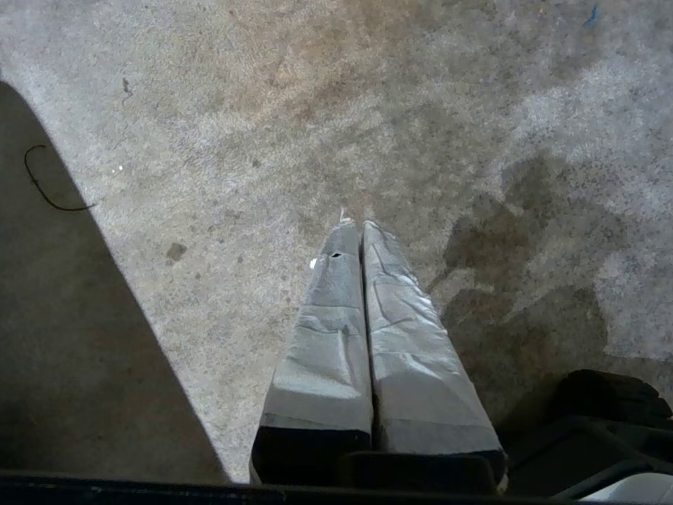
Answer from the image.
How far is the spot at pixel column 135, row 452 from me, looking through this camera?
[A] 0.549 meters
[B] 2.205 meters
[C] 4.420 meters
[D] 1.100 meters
[A]
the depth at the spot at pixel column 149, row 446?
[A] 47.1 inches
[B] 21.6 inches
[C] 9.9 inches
[B]
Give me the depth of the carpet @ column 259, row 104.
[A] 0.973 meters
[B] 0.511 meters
[B]
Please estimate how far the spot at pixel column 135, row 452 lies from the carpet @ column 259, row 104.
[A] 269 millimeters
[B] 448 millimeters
[B]
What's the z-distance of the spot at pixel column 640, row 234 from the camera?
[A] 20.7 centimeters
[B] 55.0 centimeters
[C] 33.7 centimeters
[B]
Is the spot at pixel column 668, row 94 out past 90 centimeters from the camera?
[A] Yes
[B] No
[B]
